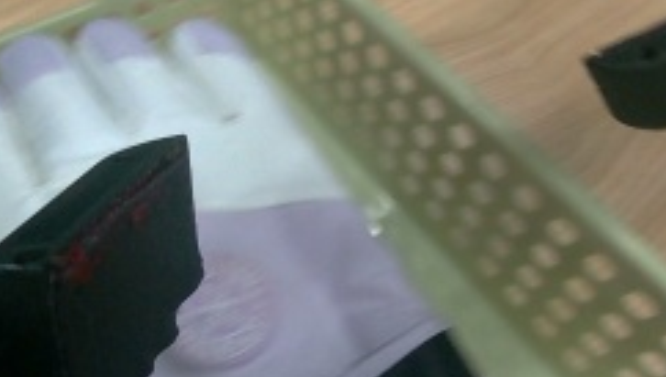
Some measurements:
Prompt: How far off is pixel 9,103 from whoever took this picture?
Response: 21 cm

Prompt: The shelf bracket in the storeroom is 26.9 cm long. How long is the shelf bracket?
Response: The shelf bracket is 26.9 cm long.

Prompt: does pixel 127,372 sit further than 5.7 cm away from the lens
Response: yes

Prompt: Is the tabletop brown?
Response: Yes, the tabletop is brown.

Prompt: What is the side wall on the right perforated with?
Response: Holes

Prompt: Measure the straight-line distance from the basket at 466,221 to pixel 394,218.
Response: 4 cm

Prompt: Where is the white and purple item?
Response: The white and purple item is in the green basket.

Prompt: Find the distance between the basket at 466,221 and the camera.
Response: 21 cm

